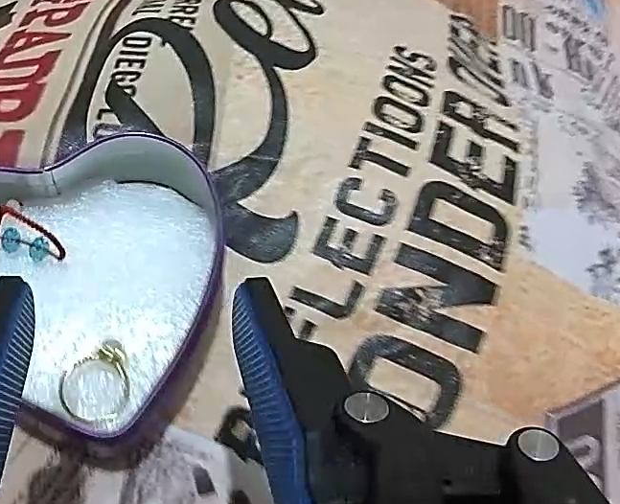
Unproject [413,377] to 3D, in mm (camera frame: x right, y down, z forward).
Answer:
(37, 43, 199)

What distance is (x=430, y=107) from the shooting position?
250 mm

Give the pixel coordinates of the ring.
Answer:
(96,382)

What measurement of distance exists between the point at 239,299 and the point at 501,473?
6.3 cm

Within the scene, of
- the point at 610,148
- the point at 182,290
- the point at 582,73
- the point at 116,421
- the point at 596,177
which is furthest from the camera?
the point at 582,73

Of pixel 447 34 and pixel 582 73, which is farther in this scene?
pixel 582 73

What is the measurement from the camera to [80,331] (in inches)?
6.41

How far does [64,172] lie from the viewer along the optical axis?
179 millimetres

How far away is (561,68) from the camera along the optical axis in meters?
0.40

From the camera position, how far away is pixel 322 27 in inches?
10.79

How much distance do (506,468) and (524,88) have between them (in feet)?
1.00

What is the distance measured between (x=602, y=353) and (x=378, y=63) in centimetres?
16.0

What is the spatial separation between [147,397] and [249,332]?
0.05m

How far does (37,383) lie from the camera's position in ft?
0.49

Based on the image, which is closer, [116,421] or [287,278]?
[116,421]

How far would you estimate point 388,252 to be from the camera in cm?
21.4

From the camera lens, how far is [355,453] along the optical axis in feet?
0.27

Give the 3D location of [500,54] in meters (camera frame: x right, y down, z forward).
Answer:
(0.135, -0.124, 0.371)
